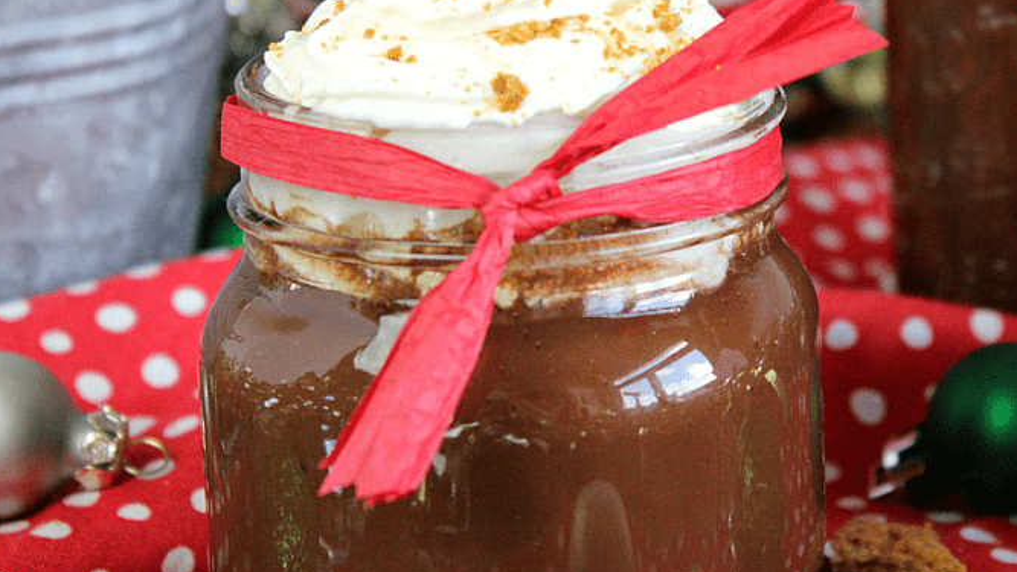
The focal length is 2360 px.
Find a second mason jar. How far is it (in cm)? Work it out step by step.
Pixel: (535, 455)
Edges: (212, 516), (816, 389)
Size in pixels = sqrt((816 - 212)^2 + (516 - 389)^2) = 617 px
True size: about 8.2 cm
Distance from the camera = focal length * true size / size in pixels = 2360 * 8.2 / 617 = 31.4 cm
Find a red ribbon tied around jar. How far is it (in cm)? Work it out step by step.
Pixel: (540, 203)
Edges: (319, 465), (843, 6)
Size in pixels = sqrt((843 - 319)^2 + (465 - 6)^2) = 697 px
True size: about 9.0 cm
Distance from the camera = focal length * true size / size in pixels = 2360 * 9.0 / 697 = 30.5 cm
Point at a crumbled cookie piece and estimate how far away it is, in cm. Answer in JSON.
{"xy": [894, 563], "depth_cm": 36.6}
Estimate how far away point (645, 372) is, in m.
0.31
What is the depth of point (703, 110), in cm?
31.0
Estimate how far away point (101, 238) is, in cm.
45.9
